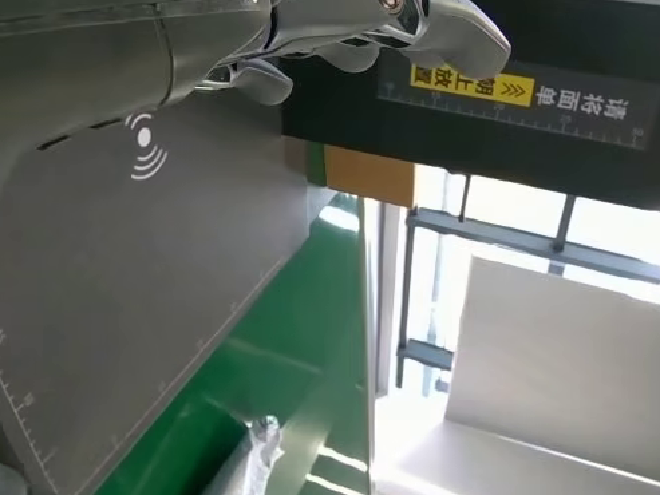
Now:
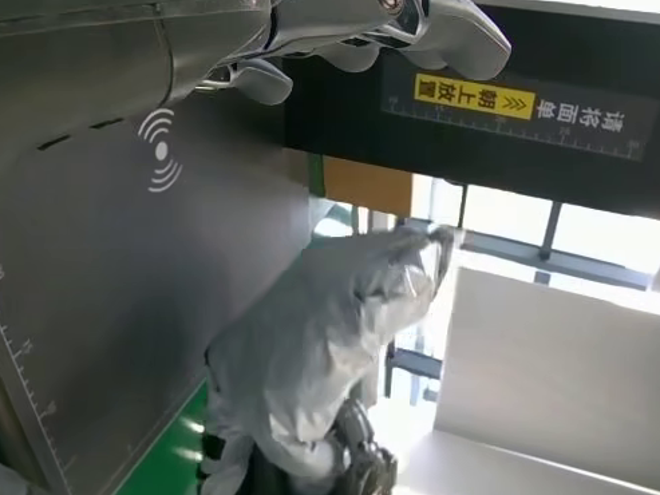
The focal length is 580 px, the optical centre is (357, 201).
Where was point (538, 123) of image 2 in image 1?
[538, 110]
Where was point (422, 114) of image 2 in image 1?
[418, 100]
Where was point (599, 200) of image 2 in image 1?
[605, 191]
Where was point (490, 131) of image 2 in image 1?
[488, 119]
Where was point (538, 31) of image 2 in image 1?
[542, 14]
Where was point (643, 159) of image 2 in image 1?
[647, 149]
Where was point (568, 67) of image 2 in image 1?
[570, 52]
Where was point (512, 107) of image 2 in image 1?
[510, 94]
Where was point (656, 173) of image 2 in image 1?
out of view
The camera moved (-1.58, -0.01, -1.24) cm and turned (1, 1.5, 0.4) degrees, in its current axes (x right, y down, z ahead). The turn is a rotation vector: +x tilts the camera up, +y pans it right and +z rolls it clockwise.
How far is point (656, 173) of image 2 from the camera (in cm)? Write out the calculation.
In image 1: out of view, so can't triangulate
Estimated depth ~ 42.8 cm
